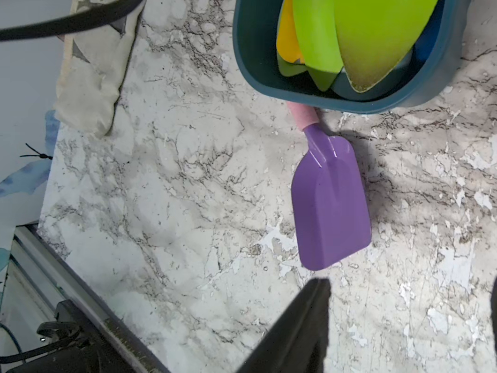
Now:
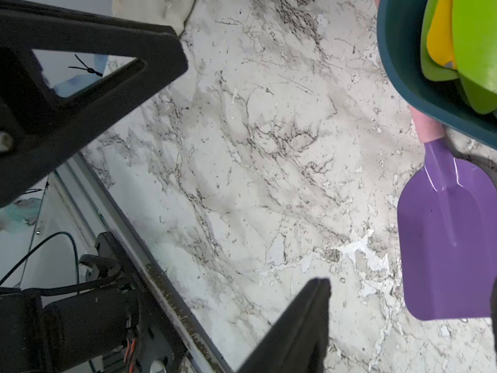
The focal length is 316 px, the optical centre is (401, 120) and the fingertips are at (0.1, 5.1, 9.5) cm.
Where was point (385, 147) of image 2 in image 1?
[283, 145]
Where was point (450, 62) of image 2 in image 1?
[299, 59]
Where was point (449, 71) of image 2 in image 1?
[299, 65]
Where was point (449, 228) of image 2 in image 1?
[332, 193]
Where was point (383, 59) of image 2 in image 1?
[241, 70]
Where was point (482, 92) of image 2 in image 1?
[321, 74]
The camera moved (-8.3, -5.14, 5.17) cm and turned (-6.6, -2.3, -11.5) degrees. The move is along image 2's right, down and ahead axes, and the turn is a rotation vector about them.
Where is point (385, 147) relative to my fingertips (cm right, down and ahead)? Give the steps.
Same point in image 1: (283, 145)
Lens distortion: small
With the camera's turn undone = (283, 145) rotated by (6.6, 2.3, 11.5) degrees = (298, 86)
Disparity in x = 298 − 385 = -87 px
Pixels from centre = 298 − 401 = -103 px
Depth = (focal length × move right − pixels from centre × move ahead) / disparity = (316 × (-8.3) − (-103) × 5.17) / (-87) = (-2622.8 − (-532.51)) / (-87) = -2090.29 / (-87) = 24.0 cm
Right of the camera = (x − centre x) × depth / focal length = (385 − 401) × 24.0 / 316 = -1.2 cm
Down from the camera = (y − centre y) × depth / focal length = (147 − 120) × 24.0 / 316 = 2.1 cm
Offset = (right, down, depth) − fingertips = (-1.2, 2.1, 24.0) − (0.1, 5.1, 9.5) = (-1.3, -3.0, 14.5) cm
Between the fingers? no
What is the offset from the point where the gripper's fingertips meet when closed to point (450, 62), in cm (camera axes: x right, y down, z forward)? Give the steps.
Same point in image 1: (299, 59)
Lens distortion: small
With the camera's turn undone = (299, 59) rotated by (6.6, 2.3, 11.5) degrees = (328, 3)
Disparity in x = 328 − 450 = -122 px
Pixels from centre = 328 − 401 = -73 px
Depth = (focal length × move right − pixels from centre × move ahead) / disparity = (316 × (-8.3) − (-73) × 5.17) / (-122) = (-2622.8 − (-377.41)) / (-122) = -2245.39 / (-122) = 18.4 cm
Right of the camera ≈ 2.9 cm
Down from the camera ≈ -3.1 cm
Offset = (right, down, depth) − fingertips = (2.9, -3.1, 18.4) − (0.1, 5.1, 9.5) = (2.8, -8.2, 8.9) cm
Between the fingers? no
